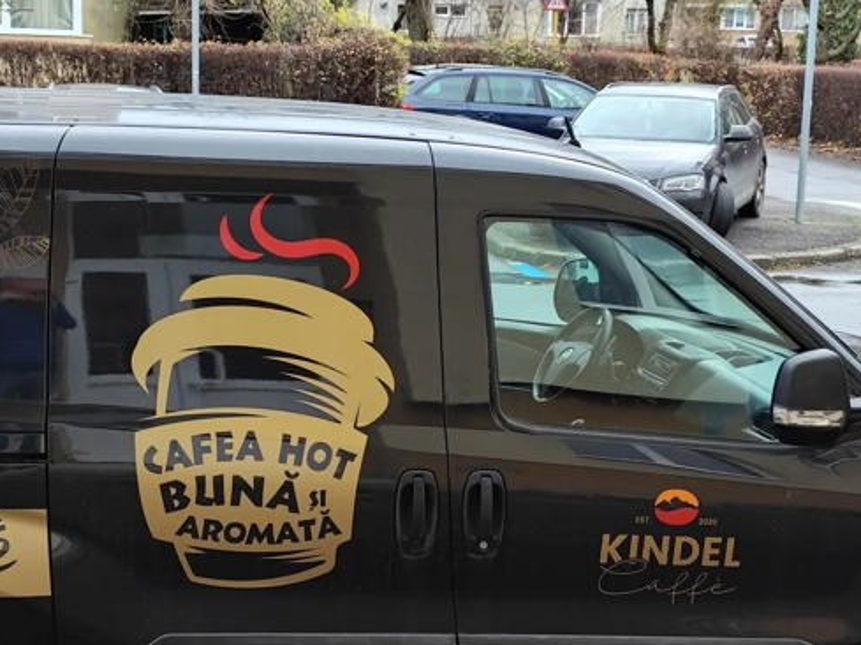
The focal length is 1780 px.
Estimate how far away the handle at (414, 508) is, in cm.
419.5
